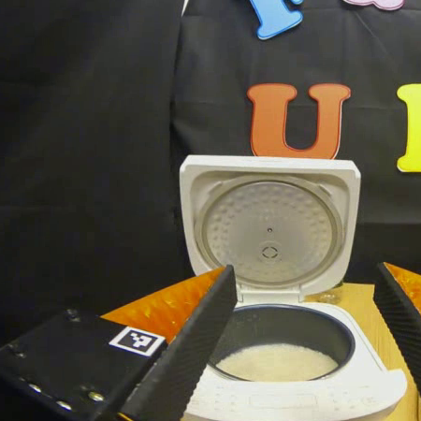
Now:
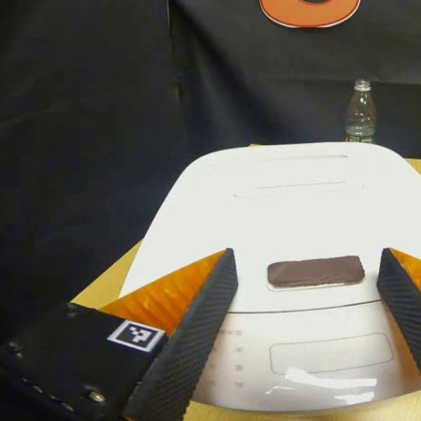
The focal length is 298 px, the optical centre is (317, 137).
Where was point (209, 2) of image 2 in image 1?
[205, 136]
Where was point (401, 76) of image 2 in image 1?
[372, 216]
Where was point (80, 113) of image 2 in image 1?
[83, 219]
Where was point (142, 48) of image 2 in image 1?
[143, 170]
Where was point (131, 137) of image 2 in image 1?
[125, 247]
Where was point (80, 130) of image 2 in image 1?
[81, 233]
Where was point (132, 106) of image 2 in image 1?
[129, 221]
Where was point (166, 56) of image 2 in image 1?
[164, 181]
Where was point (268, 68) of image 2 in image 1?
hidden
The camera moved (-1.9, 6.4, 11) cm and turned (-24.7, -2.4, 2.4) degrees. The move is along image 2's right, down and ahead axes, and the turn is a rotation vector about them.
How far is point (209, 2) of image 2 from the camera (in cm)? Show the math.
In image 1: (205, 136)
Lens distortion: too large to triangulate
Depth: about 71.8 cm
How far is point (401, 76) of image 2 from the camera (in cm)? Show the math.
In image 1: (372, 216)
Lens distortion: too large to triangulate
Depth: about 74.5 cm
